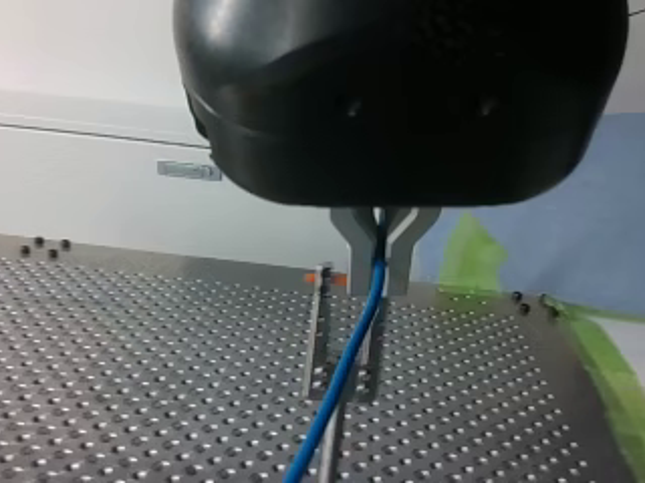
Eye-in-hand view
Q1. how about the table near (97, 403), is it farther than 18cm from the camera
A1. yes

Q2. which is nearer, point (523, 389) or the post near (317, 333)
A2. the post near (317, 333)

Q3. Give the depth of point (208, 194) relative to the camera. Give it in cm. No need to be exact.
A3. 113cm

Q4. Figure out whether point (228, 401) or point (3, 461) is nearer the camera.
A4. point (3, 461)

